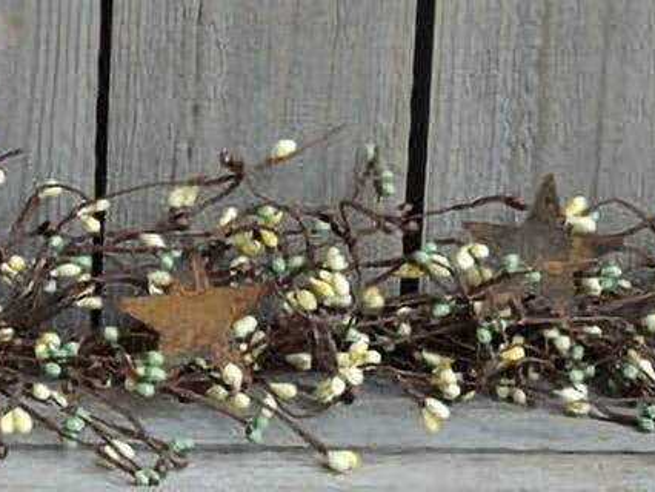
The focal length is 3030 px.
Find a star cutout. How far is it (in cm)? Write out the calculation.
Location: (543, 251)
Edge pixels: (463, 223), (581, 269)
Apparent size = √((581 - 463)² + (269 - 223)²) = 127 px
Actual size ≈ 4.2 cm
Depth = focal length · actual size / apparent size = 3030 · 4.2 / 127 = 100.2 cm
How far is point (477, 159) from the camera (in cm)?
101.3
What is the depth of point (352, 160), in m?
1.01
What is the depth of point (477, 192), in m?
1.02
